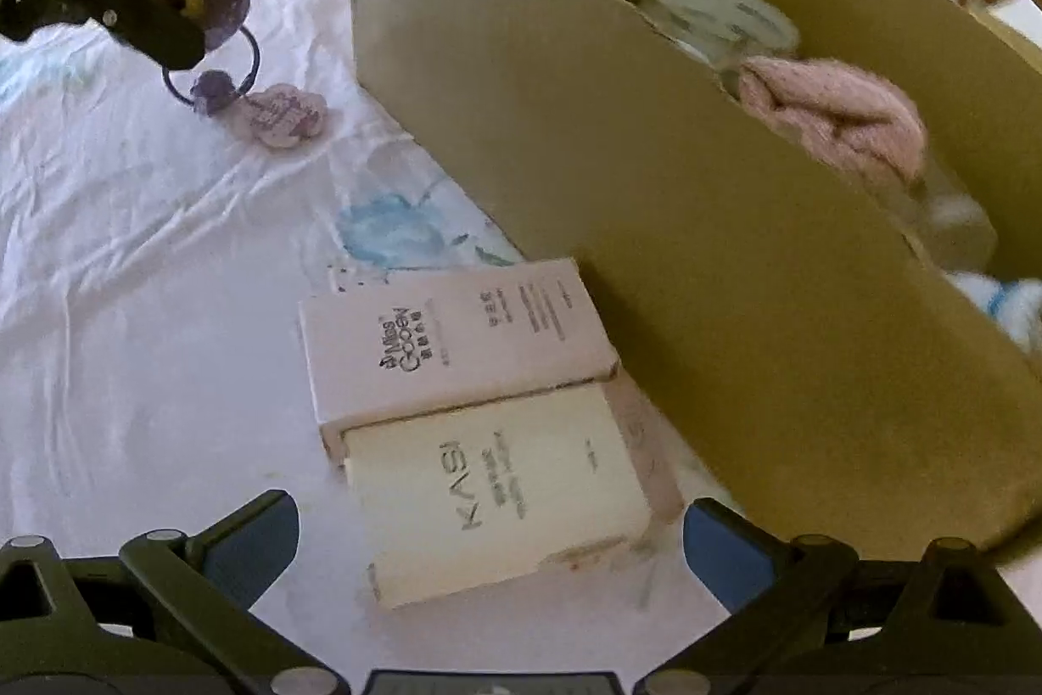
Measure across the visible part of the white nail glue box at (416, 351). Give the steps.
Real size ~ 7.8 cm
Edge pixels: (311, 386), (589, 296)
Size in pixels = sqrt((589 - 311)**2 + (386 - 296)**2) = 292 px
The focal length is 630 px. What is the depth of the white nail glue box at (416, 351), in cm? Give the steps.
Distance = focal length * real size / size in pixels = 630 * 7.8 / 292 = 16.8 cm
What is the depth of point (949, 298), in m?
0.088
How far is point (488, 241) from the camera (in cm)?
21.9
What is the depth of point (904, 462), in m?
0.111
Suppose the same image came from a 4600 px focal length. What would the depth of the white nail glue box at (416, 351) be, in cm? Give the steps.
Distance = focal length * real size / size in pixels = 4600 * 7.8 / 292 = 122.9 cm
